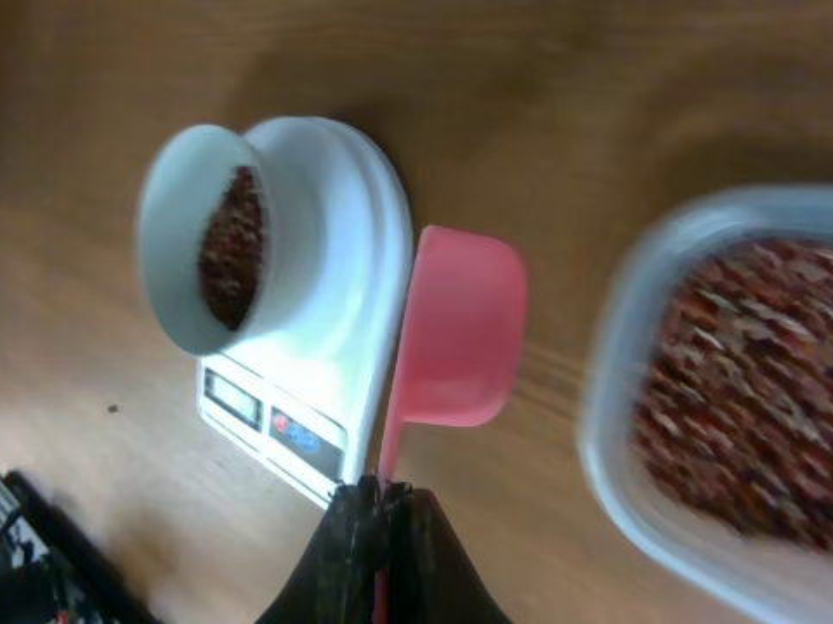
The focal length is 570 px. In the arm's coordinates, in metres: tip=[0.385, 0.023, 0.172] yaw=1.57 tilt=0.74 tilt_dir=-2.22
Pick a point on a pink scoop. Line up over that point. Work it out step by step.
Pink scoop: pixel (457, 347)
Where the gripper would land: (592, 417)
Gap right in the image ≈ 0.000 m
Gap up in the image ≈ 0.028 m
Image right, in the arm's axes = (cos(yaw), sin(yaw)) = (cos(1.57), sin(1.57)) = (0.001, 1.000)
Image up, in the arm's axes = (-sin(yaw), cos(yaw)) = (-1.000, 0.001)
Move = gap right × image right + gap up × image up = 0.000 × (0.001, 1.000) + 0.028 × (-1.000, 0.001) = (-0.028, 0.000) m
New position = tip + move = (0.385, 0.023) + (-0.028, 0.000) = (0.357, 0.023) m
Length of the move = √((-0.028)² + 0.000²) = 0.028 m
Lined up already (within 0.02 m)? 0.028 ≥ 0.02, so no
